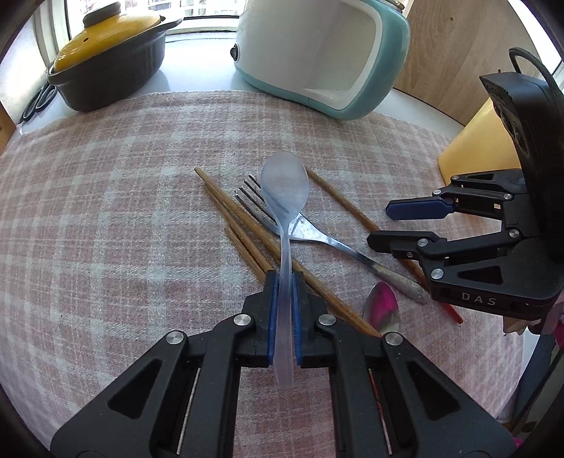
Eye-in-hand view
Operator: Need depth of the translucent spoon at [284, 190] from the camera. Give it in centimeters. A rough figure will do.
Robot: 15
Operator: Work out how far the cloth at [106, 211] is from the translucent spoon at [284, 190]. Give it in centimeters. A rough figure will do.
Robot: 14
Operator: Camera distance of the spot at pixel [372, 283], in centimeters? A rough figure will do.
Robot: 15
Operator: How far is the cloth at [106, 211] from where the picture was taken, in centimeters? A rough figure will do.
Robot: 12
